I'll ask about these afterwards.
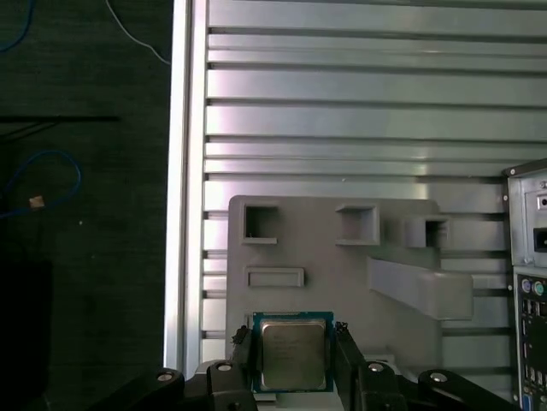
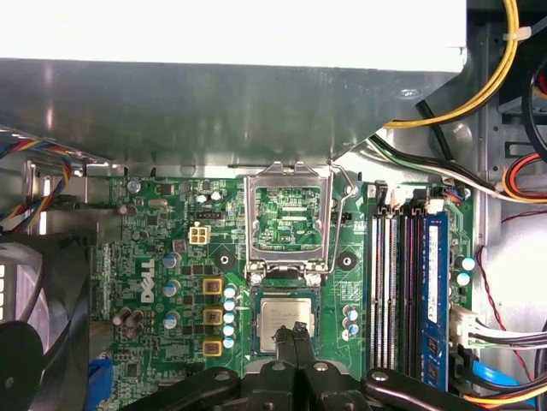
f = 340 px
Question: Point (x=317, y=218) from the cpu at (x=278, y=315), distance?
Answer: 6.3 cm

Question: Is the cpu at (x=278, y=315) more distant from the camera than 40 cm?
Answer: no

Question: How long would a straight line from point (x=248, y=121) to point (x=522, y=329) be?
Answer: 24.1 cm

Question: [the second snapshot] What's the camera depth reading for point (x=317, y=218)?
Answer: 20.9 cm

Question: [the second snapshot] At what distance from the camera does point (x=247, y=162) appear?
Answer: 19.9 cm

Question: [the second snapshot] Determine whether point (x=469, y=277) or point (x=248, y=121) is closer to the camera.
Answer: point (x=248, y=121)

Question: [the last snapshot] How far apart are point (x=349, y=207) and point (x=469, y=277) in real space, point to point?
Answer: 8.4 cm

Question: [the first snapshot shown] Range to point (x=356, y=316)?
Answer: 33.8 cm

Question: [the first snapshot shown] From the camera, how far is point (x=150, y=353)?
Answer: 114.8 cm

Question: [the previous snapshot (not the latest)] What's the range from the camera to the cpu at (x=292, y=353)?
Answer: 14.8 cm

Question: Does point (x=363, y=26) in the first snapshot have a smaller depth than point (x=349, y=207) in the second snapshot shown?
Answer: no

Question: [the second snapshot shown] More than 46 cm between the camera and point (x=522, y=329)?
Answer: no

